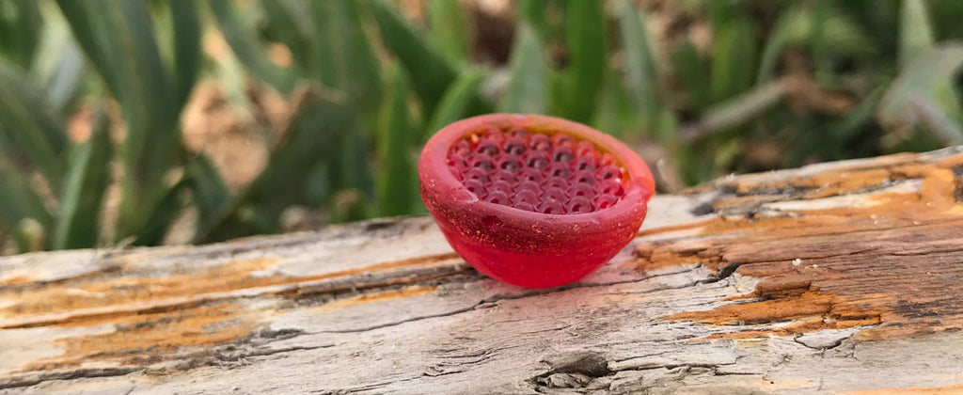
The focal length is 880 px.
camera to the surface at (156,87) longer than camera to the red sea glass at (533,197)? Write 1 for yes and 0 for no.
1
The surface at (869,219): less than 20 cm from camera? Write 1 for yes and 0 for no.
1
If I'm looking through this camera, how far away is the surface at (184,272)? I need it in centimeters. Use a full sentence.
Seen from the camera, the surface at (184,272) lies at a depth of 12.9 cm.
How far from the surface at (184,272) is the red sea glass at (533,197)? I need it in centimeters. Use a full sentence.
The segment joining the red sea glass at (533,197) and the surface at (184,272) has a length of 5.3 cm.
